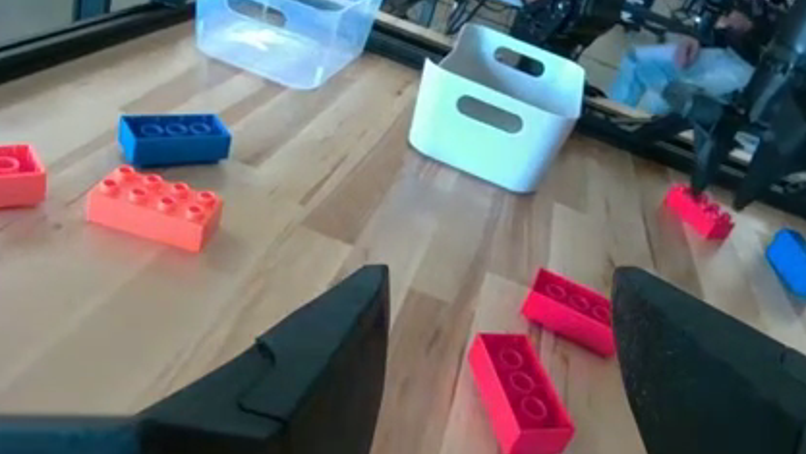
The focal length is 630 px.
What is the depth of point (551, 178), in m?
0.60
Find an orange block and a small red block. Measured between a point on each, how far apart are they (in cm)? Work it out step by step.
Orange block: at (147, 205), depth ≈ 34.3 cm
Small red block: at (6, 174), depth ≈ 32.5 cm
Offset across the image ≈ 6.8 cm
Depth offset = 34.3 − 32.5 = 1.8 cm
Straight-line distance = √(offset across the image² + depth offset²) = √(6.8² + 1.8²) = 7.0 cm
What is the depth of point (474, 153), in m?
0.54
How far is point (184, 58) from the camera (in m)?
0.56
